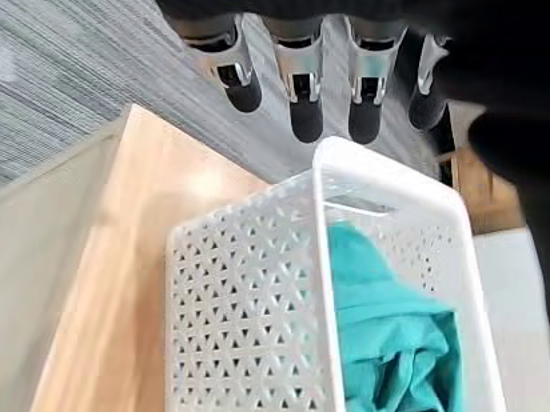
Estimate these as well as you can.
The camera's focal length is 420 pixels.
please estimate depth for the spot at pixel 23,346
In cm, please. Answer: 28.8 cm
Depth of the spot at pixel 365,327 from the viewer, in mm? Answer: 313 mm
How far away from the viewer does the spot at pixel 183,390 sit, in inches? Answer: 11.3 in
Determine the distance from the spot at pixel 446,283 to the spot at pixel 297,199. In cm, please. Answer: 23.5 cm
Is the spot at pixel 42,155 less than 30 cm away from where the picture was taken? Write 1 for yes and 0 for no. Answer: 0
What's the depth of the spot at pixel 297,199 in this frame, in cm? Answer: 25.8 cm
